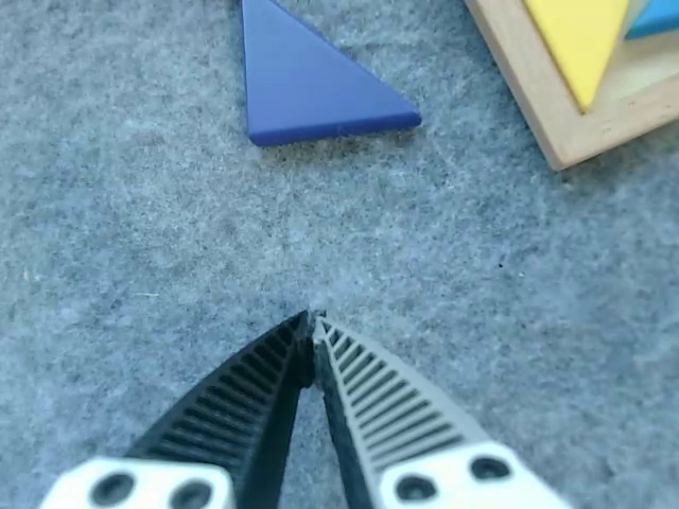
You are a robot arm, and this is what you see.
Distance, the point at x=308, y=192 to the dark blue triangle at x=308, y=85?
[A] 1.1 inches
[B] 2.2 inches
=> [A]
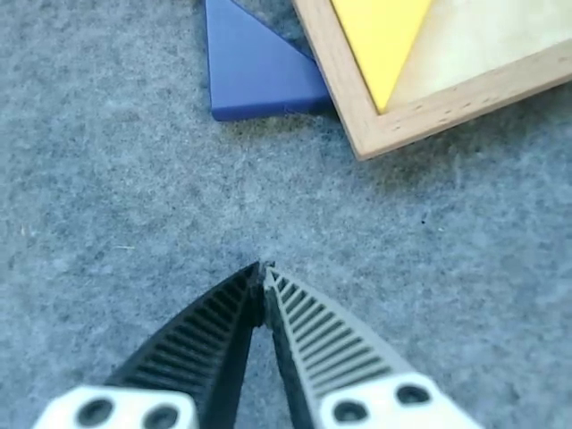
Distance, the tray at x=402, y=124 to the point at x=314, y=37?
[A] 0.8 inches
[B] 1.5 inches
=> [B]
